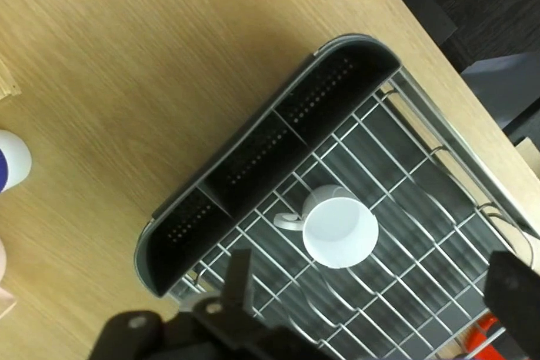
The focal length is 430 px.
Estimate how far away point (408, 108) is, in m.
0.480
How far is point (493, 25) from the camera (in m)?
1.279
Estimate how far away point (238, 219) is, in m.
0.399
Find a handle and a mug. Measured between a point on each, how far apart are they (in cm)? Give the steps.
Handle: at (283, 221), depth ≈ 43.2 cm
Mug: at (339, 232), depth ≈ 43.1 cm
Offset across the image ≈ 5.7 cm
Depth offset = 43.2 − 43.1 = 0.1 cm
Total distance = √(offset across the image² + depth offset²) = √(5.7² + 0.1²) = 5.7 cm
